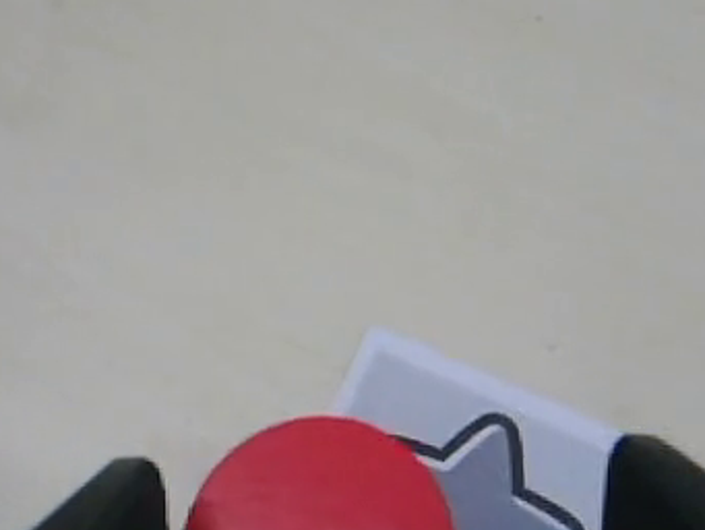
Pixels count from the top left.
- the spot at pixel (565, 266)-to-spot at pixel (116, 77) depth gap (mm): 31
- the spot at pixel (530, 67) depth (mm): 225
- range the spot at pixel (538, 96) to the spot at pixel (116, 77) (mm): 95
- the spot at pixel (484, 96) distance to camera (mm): 222
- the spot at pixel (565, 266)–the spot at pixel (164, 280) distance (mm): 81
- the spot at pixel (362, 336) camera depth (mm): 198
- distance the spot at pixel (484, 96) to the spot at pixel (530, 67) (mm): 13
